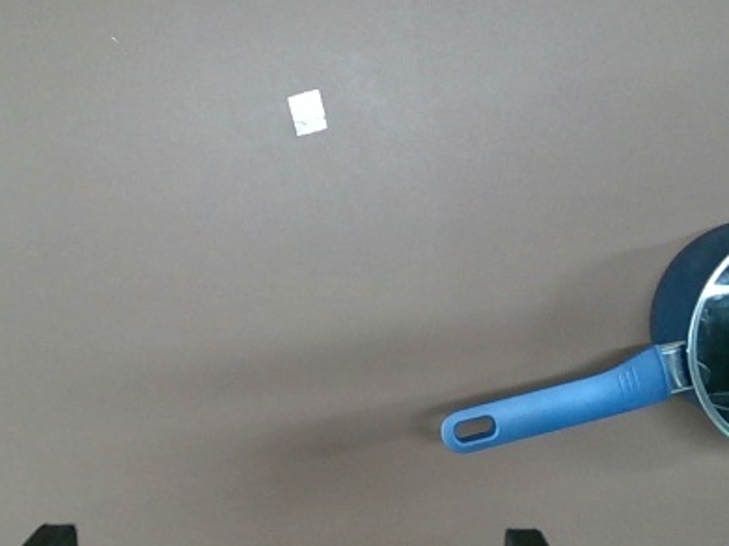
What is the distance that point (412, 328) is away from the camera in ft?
1.872

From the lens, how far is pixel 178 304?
56.7 centimetres

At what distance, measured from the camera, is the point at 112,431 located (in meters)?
0.577

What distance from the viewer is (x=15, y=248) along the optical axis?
562 mm

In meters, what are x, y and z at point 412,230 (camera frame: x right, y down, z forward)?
(0.037, -0.033, 0.563)

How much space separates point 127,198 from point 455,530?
0.372 metres

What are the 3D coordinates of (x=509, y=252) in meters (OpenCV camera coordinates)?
(0.112, -0.016, 0.565)

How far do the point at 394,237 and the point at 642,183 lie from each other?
19.5cm

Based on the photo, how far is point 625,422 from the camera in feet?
1.898

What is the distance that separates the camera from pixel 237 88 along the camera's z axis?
21.71 inches

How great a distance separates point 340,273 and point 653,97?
0.274m

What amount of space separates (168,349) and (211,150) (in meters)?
0.161

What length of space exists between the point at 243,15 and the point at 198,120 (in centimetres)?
8.6

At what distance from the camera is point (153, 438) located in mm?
578

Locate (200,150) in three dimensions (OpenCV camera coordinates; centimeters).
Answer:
(-12.7, -9.5, 55.6)

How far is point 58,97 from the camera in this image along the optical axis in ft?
1.807

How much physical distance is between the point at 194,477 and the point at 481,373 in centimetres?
24.6

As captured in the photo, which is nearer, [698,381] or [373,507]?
[698,381]

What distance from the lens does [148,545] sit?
58.7 centimetres

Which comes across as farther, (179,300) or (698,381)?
(179,300)

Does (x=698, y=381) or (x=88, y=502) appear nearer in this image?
(x=698, y=381)
